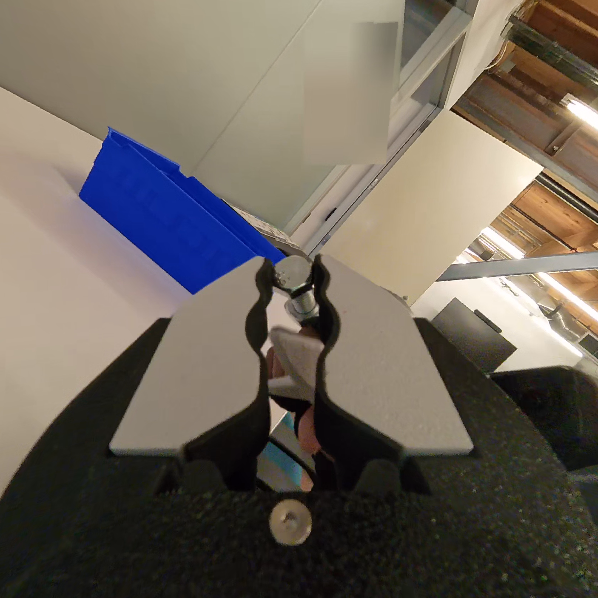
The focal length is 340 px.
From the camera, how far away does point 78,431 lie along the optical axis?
0.066 metres

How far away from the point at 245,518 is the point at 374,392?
37mm

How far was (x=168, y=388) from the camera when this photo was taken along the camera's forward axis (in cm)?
7.5

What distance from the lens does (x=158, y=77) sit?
32.22 inches

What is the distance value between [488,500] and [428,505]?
11 millimetres

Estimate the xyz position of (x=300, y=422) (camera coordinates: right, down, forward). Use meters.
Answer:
(0.000, 0.080, 0.222)

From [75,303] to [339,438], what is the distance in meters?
0.284

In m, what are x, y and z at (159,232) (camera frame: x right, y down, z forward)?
(-0.183, -0.087, 0.442)

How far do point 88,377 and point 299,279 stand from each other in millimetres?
180

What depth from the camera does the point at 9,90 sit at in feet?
2.018

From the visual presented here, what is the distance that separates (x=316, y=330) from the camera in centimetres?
15.4

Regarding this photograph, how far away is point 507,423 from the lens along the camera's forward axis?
2.76 inches

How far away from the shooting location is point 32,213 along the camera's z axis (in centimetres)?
33.8

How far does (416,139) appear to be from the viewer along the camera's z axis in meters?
2.920

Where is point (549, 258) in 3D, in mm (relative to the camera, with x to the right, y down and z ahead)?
(2188, -353, 3039)

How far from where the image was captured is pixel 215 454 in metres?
0.066
